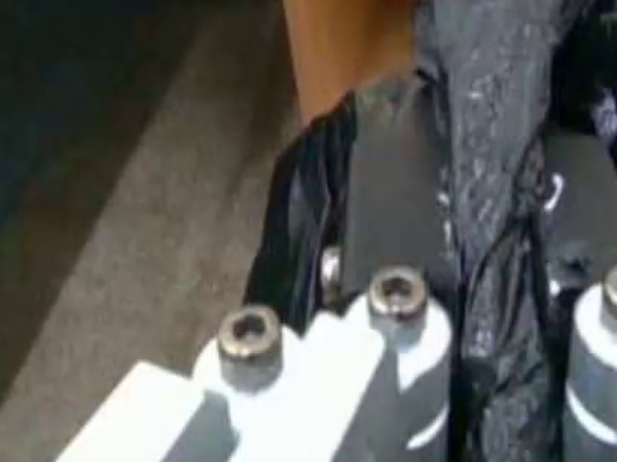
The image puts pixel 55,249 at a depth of 684 millimeters.
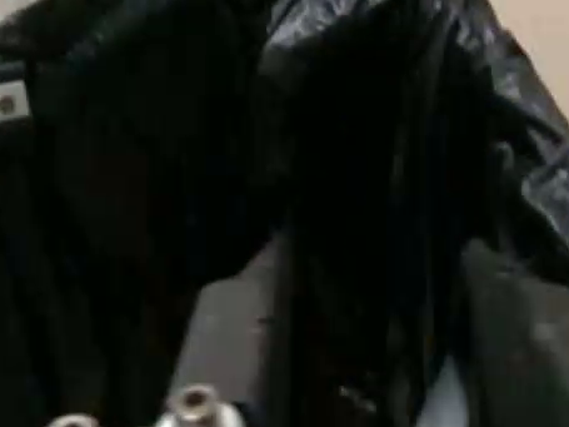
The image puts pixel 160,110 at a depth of 265 millimeters.
